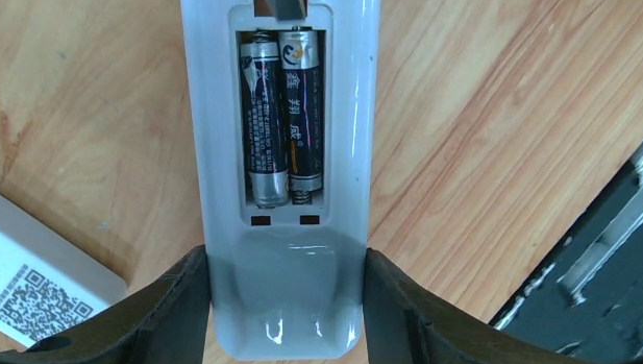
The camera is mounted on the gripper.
1. what depth is the surface at (13, 74) at
(Unit: millimetres)
148 millimetres.
2. Estimate the camera's range to the surface at (53, 11). (Unit: millimetres)
144 millimetres.
3. Camera-to-surface at (116, 141) range? (Unit: millimetres)
158 millimetres.
4. How far from the camera would you say the surface at (152, 236) is? (Unit: millimetres)
170 millimetres.
5. Could you estimate how far the surface at (617, 260) is from the camera? (Unit: millimetres)
193 millimetres.
6. The surface at (595, 19) is how far from the camera? (Unit: millimetres)
166 millimetres.
7. Depth estimate for the surface at (51, 141), please. (Unit: millimetres)
156 millimetres.
